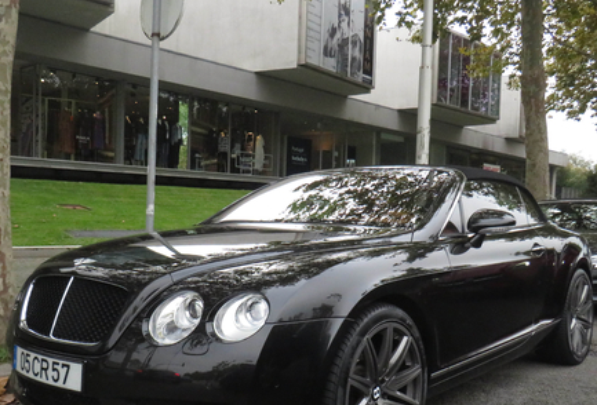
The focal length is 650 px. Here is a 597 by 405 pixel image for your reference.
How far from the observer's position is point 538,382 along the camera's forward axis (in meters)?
4.49

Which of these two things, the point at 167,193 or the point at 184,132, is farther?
the point at 184,132

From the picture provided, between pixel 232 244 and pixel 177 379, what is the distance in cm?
92

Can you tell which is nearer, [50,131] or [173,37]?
[50,131]

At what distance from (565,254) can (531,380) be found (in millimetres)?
1025

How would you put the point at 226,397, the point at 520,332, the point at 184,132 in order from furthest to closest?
the point at 184,132 → the point at 520,332 → the point at 226,397

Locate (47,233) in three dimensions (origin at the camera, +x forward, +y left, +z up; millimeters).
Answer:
(10578, 4133, -511)

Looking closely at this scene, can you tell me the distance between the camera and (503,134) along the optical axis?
132ft

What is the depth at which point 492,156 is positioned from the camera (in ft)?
136

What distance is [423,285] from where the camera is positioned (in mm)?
3183

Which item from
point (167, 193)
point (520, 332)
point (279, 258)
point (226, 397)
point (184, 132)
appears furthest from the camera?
point (184, 132)

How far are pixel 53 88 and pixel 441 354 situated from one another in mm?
18625

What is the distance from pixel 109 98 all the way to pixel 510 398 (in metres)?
19.1

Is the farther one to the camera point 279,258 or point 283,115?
point 283,115

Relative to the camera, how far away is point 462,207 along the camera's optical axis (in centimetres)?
394

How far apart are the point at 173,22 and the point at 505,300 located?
3219 millimetres

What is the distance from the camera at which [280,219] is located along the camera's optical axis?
395 centimetres

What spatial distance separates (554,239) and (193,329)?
11.1ft

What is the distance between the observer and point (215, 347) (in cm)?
238

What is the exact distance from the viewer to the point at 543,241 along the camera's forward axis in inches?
184

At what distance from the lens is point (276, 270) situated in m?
2.68

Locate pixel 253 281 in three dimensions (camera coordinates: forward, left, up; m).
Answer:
(2.56, 0.18, -0.31)

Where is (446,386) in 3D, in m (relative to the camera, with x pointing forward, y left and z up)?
(3.37, -0.76, -0.95)
